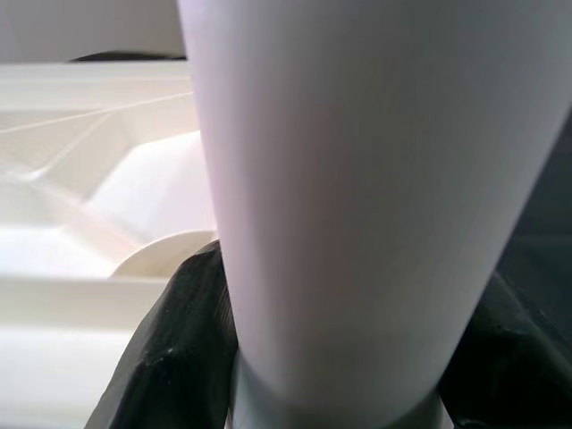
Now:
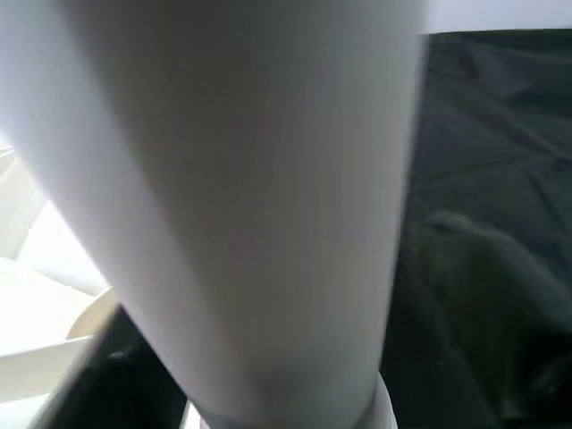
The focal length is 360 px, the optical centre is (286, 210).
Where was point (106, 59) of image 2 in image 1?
out of view
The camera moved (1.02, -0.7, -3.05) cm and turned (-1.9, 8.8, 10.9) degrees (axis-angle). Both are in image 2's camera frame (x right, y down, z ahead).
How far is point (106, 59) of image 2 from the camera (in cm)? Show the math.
Same point in image 1: out of view, so can't triangulate
Estimated depth ≈ 2.9 cm
